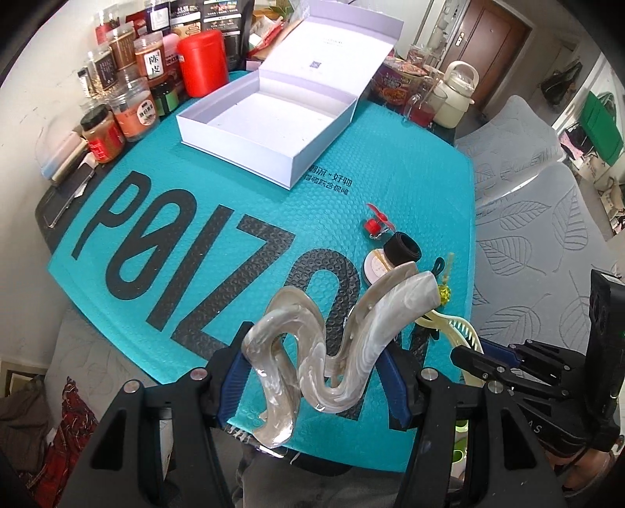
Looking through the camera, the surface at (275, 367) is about 100 millimeters away.
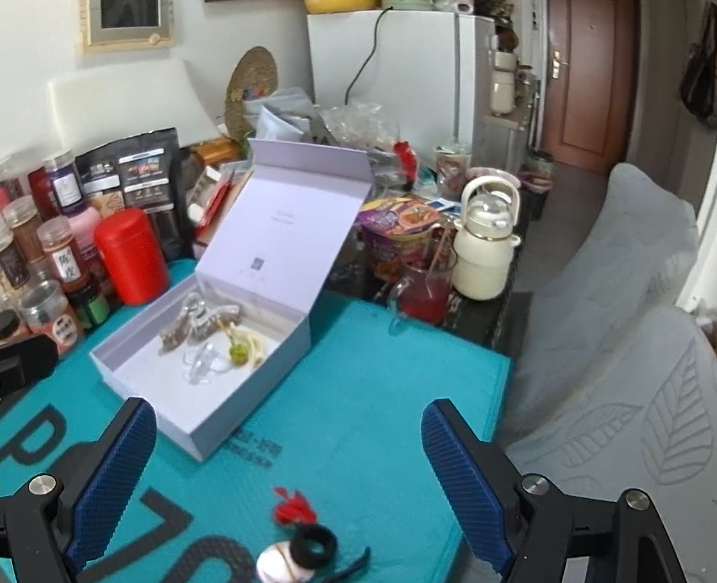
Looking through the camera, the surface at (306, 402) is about 477 millimeters away.
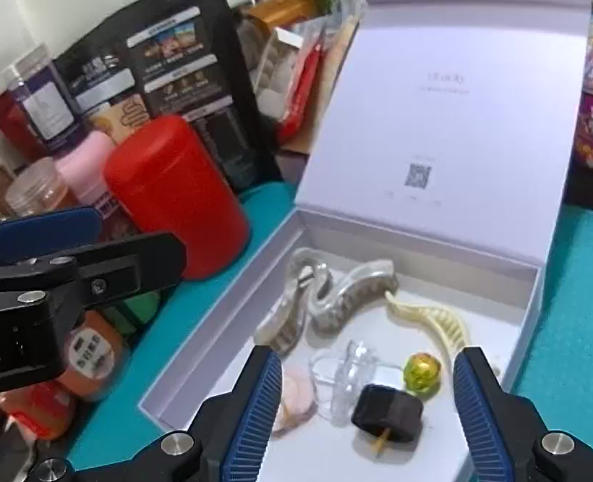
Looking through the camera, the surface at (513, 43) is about 305 millimeters away.
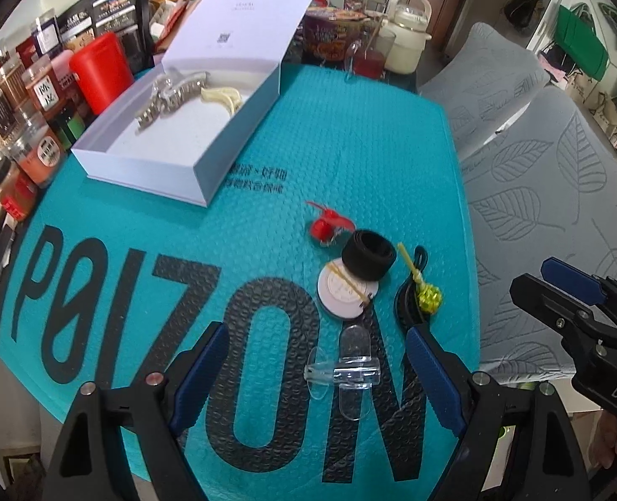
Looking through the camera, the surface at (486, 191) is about 354 millimeters away.
